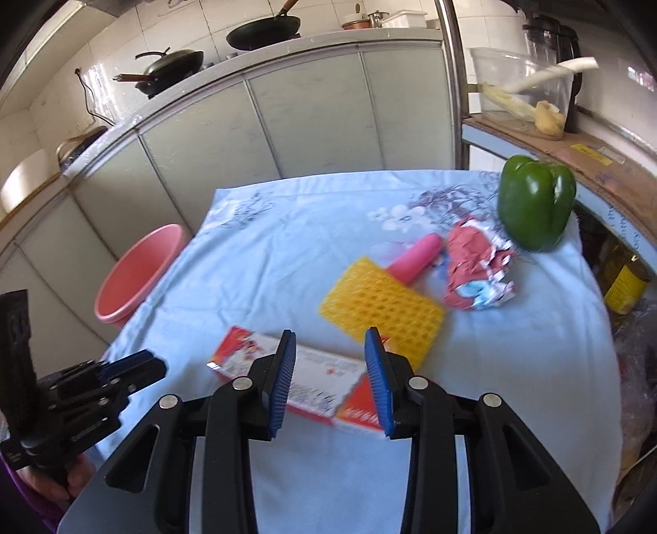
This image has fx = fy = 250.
Query: Looking at this photo, what's the depth of the pink handle seen at (x=416, y=258)?
Result: 20.1 cm
Query: Say whether the green bell pepper seen at (x=536, y=201) sits closer to the lens than the pink bin seen at (x=137, y=273) does.
Result: yes
Query: is the camera less than 7 cm away from the point at (x=331, y=413)
Result: no
Query: need distance the pink bin seen at (x=137, y=273) to the point at (x=504, y=116)
Result: 82.7 cm
Query: What's the camera depth reading for the point at (x=220, y=261)?
Result: 29.4 cm
